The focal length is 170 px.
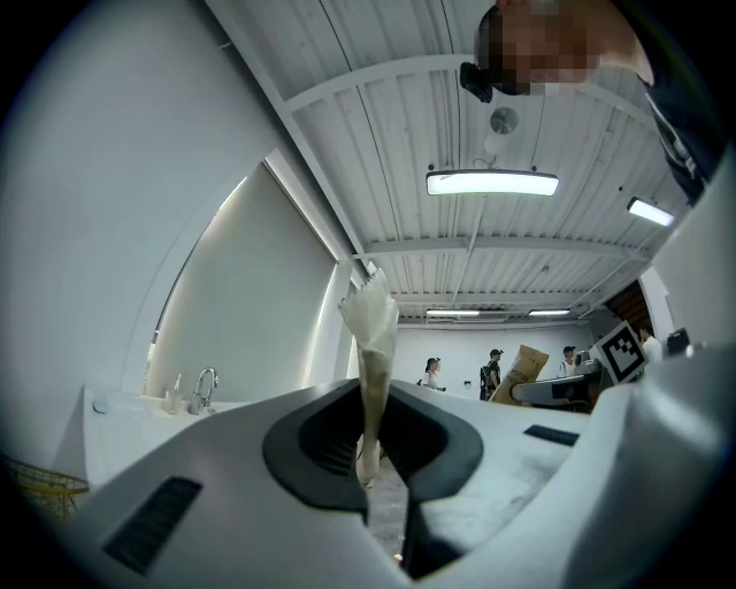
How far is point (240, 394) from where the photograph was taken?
104.4 cm

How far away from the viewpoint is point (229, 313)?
1030 millimetres

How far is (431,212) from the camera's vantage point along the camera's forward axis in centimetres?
195.0

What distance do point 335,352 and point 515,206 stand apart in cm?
286.7

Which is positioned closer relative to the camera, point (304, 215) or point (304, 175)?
point (304, 175)

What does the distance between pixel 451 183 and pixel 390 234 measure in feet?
4.034

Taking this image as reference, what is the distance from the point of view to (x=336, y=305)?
224.4 cm

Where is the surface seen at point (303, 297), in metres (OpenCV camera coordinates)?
(-0.695, 0.036, 1.830)

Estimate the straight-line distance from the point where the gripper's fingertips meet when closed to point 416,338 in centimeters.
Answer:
514.9

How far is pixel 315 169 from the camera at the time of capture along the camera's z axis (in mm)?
1408

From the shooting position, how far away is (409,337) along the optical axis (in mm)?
4955

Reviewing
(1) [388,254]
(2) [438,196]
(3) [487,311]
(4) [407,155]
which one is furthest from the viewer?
(3) [487,311]

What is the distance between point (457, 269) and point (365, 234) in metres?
1.781

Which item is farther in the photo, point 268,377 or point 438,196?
point 438,196

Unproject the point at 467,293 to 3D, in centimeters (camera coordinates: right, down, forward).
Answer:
(227.6, -0.4, 359.7)

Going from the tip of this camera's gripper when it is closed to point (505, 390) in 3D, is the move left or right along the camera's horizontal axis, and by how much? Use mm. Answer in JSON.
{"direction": "right", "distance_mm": 213}

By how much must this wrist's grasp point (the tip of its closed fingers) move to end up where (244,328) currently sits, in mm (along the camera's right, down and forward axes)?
(-931, 206, 1031)

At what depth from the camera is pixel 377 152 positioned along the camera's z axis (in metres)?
1.391

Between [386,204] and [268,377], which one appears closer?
[268,377]

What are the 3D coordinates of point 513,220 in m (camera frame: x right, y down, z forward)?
(1.874, -0.945, 1.727)

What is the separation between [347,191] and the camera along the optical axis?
1844mm

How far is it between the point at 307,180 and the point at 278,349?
1688mm

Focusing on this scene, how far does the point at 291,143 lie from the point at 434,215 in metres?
1.774

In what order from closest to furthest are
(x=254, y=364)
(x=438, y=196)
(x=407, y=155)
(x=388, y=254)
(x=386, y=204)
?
(x=254, y=364) < (x=407, y=155) < (x=438, y=196) < (x=386, y=204) < (x=388, y=254)

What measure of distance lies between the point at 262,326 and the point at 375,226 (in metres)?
1.853

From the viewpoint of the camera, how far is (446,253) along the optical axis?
8.486ft

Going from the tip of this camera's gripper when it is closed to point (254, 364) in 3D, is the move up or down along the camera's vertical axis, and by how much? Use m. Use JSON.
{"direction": "down", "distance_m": 0.513}
